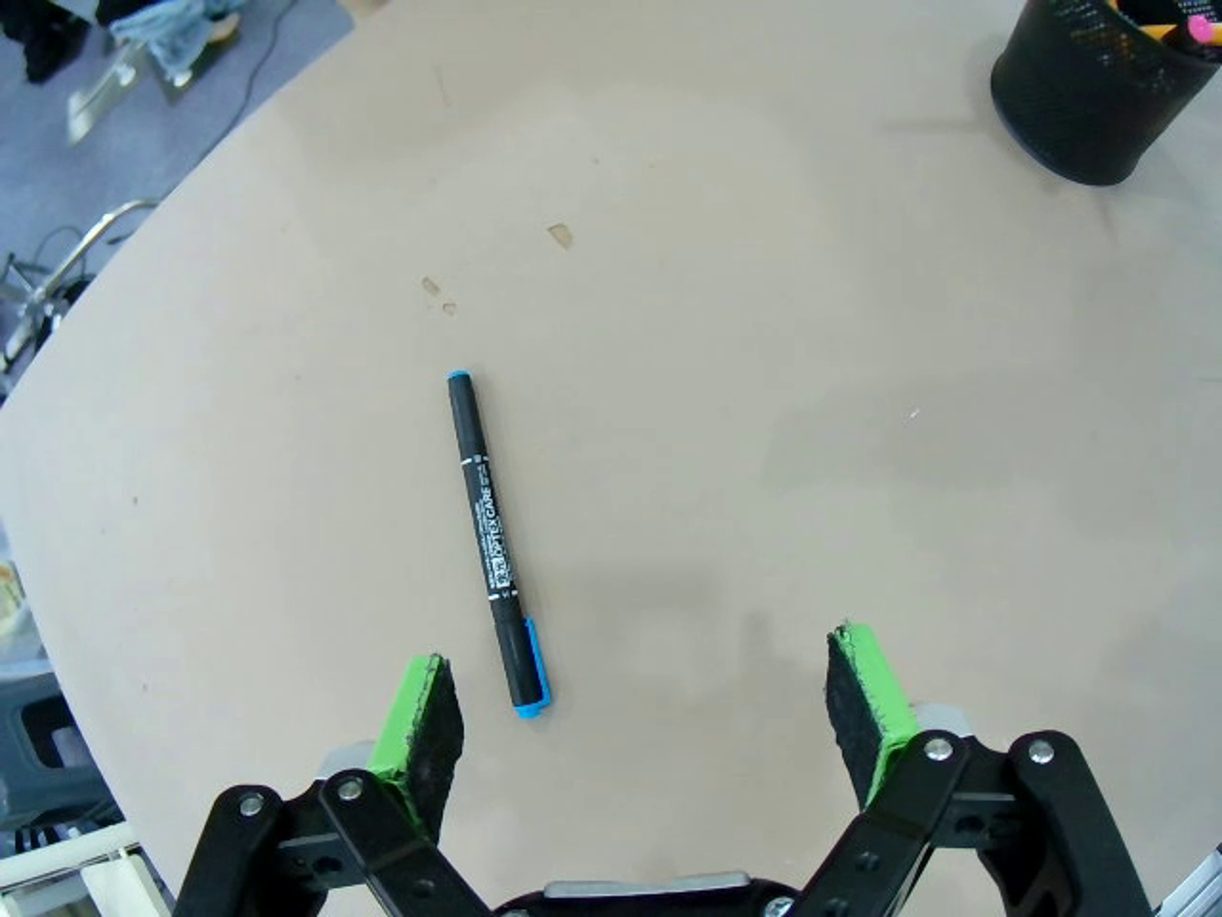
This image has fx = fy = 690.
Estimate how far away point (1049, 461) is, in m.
0.225
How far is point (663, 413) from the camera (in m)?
0.252
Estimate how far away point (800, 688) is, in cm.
23.4
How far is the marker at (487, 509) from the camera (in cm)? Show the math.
True size ≈ 13.2 cm
Edges: (456, 371), (535, 715)
Size in the image = √((535 - 456)² + (715 - 371)²) = 353 px
Distance = focal length × true size / size in the image = 690 × 13.2 / 353 = 25.8 cm
